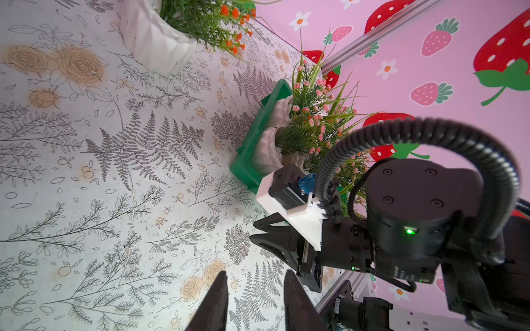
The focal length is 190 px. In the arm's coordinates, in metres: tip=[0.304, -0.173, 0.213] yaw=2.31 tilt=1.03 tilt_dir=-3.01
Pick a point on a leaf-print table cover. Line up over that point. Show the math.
Leaf-print table cover: pixel (129, 213)
Spot straight below the gripper: (150, 251)
Gap right in the picture ~ -0.030 m
Gap up in the picture ~ 0.042 m
Picture right, in the arm's axes = (cos(yaw), sin(yaw)) = (cos(2.31), sin(2.31)) = (-0.674, 0.739)
Picture up, in the arm's axes = (-sin(yaw), cos(yaw)) = (-0.739, -0.674)
Move = gap right * picture right + gap up * picture up = -0.030 * (-0.674, 0.739) + 0.042 * (-0.739, -0.674) = (-0.011, -0.050) m
New position = tip + move = (0.304, -0.173) + (-0.011, -0.050) = (0.293, -0.223) m
Distance to move = sqrt((-0.011)**2 + (-0.050)**2) = 0.051 m
Lined up to begin with (within 0.02 m)? 0.051 >= 0.02, so no
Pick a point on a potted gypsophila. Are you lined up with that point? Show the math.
Potted gypsophila: pixel (163, 26)
Spot straight below the gripper: (150, 251)
Gap right in the picture ~ -0.046 m (measured parallel to the ground, though from here the point appears right of the landing spot)
Gap up in the picture ~ 0.239 m
Picture right, in the arm's axes = (cos(yaw), sin(yaw)) = (cos(2.31), sin(2.31)) = (-0.674, 0.739)
Picture up, in the arm's axes = (-sin(yaw), cos(yaw)) = (-0.739, -0.674)
Move = gap right * picture right + gap up * picture up = -0.046 * (-0.674, 0.739) + 0.239 * (-0.739, -0.674) = (-0.146, -0.195) m
New position = tip + move = (0.304, -0.173) + (-0.146, -0.195) = (0.158, -0.368) m
Distance to move = sqrt((-0.146)**2 + (-0.195)**2) = 0.244 m
Lined up (within 0.02 m)? 0.244 >= 0.02, so no
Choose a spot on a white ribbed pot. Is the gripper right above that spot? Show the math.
White ribbed pot: pixel (161, 47)
Spot straight below the gripper: (150, 251)
Gap right in the picture ~ -0.041 m (measured parallel to the ground, though from here the point appears right of the landing spot)
Gap up in the picture ~ 0.235 m
Picture right, in the arm's axes = (cos(yaw), sin(yaw)) = (cos(2.31), sin(2.31)) = (-0.674, 0.739)
Picture up, in the arm's axes = (-sin(yaw), cos(yaw)) = (-0.739, -0.674)
Move = gap right * picture right + gap up * picture up = -0.041 * (-0.674, 0.739) + 0.235 * (-0.739, -0.674) = (-0.146, -0.189) m
New position = tip + move = (0.304, -0.173) + (-0.146, -0.189) = (0.158, -0.362) m
Distance to move = sqrt((-0.146)**2 + (-0.189)**2) = 0.239 m
Lined up (within 0.02 m)? 0.239 >= 0.02, so no
